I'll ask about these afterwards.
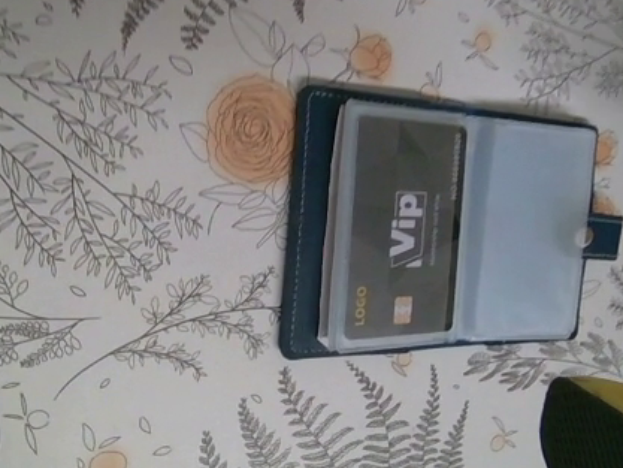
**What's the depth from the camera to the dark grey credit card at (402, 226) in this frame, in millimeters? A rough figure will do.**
234 mm from the camera.

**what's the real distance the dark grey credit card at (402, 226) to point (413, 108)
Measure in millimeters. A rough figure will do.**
Somewhere around 47 mm.

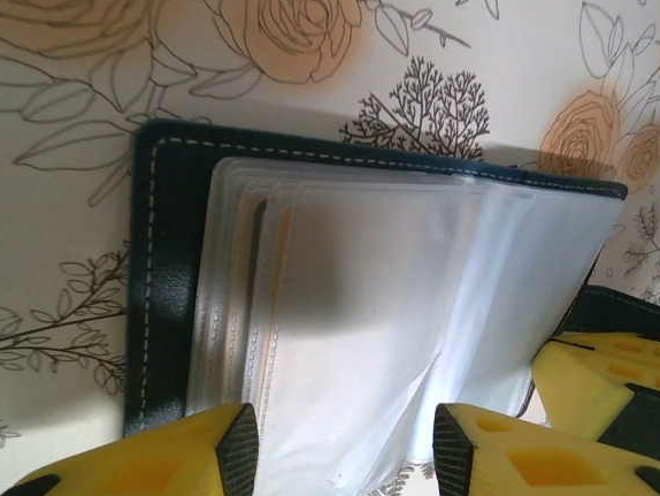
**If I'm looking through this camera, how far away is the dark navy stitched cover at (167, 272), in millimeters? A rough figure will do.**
89 mm from the camera.

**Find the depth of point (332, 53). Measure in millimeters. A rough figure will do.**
I'd estimate 92 mm.

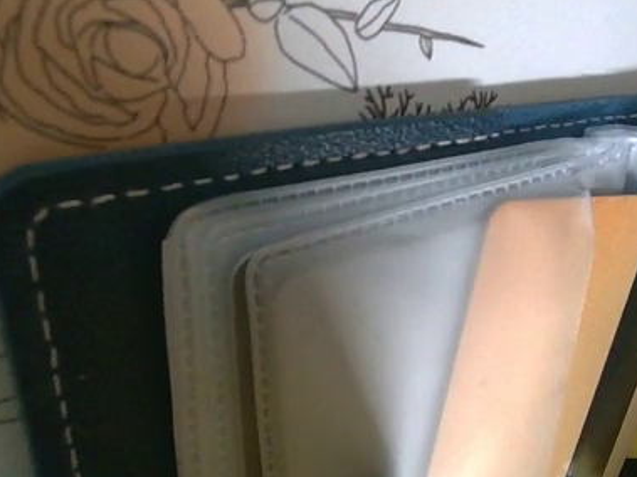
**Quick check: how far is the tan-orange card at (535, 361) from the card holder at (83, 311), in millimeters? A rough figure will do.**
About 64 mm, straight-line.

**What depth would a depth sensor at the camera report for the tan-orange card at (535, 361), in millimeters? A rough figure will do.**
The camera is 94 mm from the tan-orange card at (535, 361).

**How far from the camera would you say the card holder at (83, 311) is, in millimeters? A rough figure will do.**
Approximately 62 mm.

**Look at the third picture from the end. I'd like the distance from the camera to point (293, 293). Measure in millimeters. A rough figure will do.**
Somewhere near 221 mm.

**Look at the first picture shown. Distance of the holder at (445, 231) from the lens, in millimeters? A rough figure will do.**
It's 245 mm away.

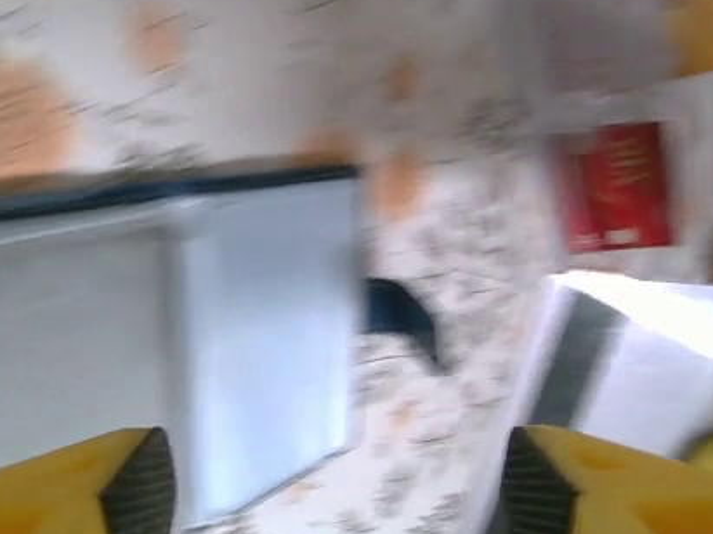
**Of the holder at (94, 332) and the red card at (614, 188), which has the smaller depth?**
Going with the holder.

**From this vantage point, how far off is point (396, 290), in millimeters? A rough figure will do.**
Maybe 236 mm.

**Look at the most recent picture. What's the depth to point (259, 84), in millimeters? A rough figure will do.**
188 mm.

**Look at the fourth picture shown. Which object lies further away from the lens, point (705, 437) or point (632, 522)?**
point (705, 437)

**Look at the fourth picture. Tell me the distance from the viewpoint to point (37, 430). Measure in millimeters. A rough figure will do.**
Its depth is about 145 mm.

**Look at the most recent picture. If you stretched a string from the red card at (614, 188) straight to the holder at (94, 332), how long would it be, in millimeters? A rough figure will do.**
Around 279 mm, point to point.

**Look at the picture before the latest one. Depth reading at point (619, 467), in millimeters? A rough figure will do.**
About 122 mm from the camera.

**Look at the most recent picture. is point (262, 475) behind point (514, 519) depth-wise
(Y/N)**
Y

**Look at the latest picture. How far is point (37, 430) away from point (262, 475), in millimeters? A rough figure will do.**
That's roughly 82 mm.

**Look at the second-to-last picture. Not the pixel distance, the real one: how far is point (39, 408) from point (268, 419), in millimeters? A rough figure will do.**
About 23 mm.

